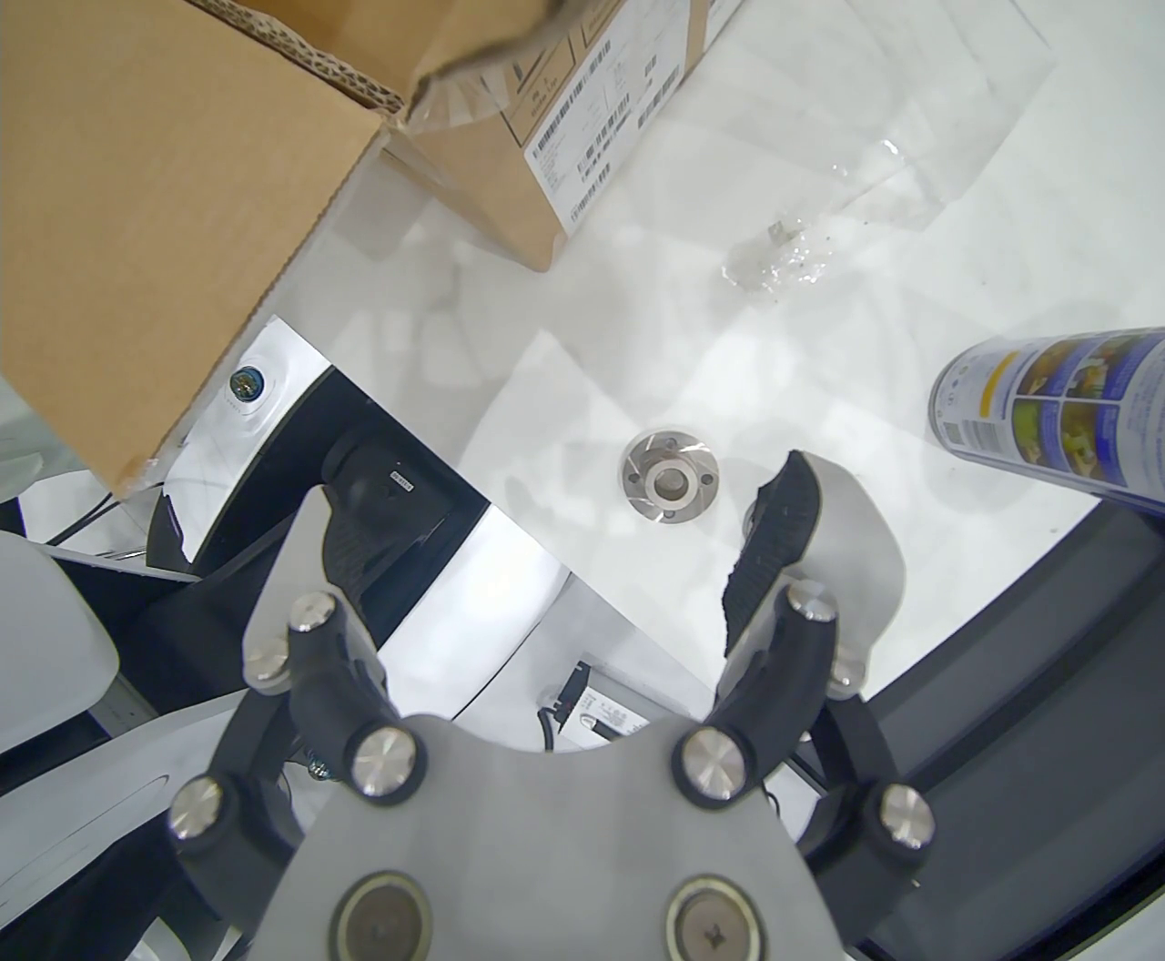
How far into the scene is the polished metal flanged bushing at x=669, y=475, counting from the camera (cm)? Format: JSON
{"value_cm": 25.2}

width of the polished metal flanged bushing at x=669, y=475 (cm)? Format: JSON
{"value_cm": 5.8}

